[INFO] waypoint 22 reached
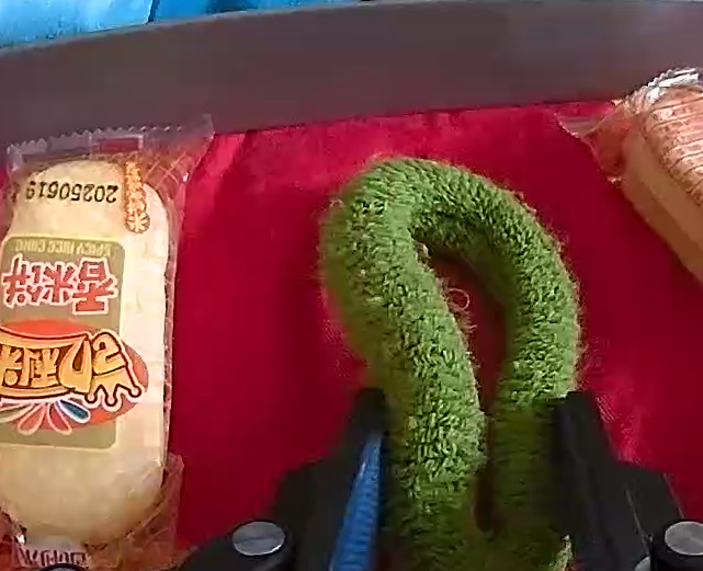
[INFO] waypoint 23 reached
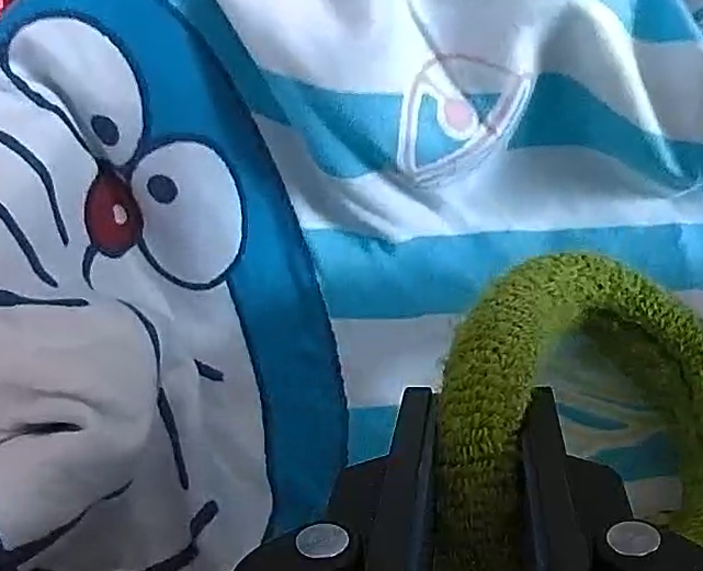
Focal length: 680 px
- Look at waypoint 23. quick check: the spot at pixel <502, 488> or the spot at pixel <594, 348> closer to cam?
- the spot at pixel <502, 488>
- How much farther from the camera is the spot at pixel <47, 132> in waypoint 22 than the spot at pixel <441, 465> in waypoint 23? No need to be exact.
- 0.05 m
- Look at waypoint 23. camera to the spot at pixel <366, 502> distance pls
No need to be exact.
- 0.09 m
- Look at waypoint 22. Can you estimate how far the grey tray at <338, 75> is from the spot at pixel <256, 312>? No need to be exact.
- 0.06 m
